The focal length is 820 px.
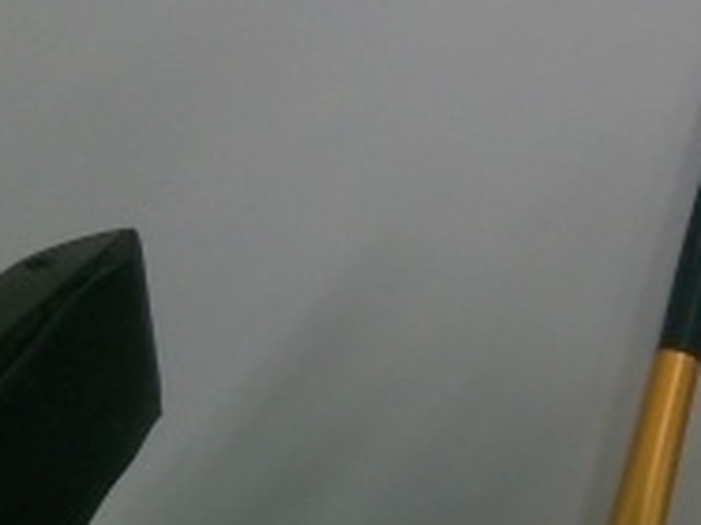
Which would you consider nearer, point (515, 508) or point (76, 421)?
point (76, 421)

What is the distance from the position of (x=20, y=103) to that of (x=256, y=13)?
0.150ft

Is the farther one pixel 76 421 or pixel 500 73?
pixel 500 73

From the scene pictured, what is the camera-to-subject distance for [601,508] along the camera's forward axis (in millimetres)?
129

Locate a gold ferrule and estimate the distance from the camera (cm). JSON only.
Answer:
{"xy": [654, 466], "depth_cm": 12.4}

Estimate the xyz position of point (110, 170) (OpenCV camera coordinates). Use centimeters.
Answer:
(-4.2, -1.7, 15.2)

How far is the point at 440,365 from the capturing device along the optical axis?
13.8 centimetres

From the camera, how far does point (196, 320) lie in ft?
0.469

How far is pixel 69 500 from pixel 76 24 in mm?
109

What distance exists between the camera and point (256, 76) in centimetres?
15.5

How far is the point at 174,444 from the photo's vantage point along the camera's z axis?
13.8 centimetres

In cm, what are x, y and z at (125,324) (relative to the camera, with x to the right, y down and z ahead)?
(-2.2, 0.6, 8.6)

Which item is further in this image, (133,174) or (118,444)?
(133,174)

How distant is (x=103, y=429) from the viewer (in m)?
0.083

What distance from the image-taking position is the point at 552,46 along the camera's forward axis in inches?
6.01

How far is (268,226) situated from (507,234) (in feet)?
0.139

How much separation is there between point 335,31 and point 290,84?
14mm

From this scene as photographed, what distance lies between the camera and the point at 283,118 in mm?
152
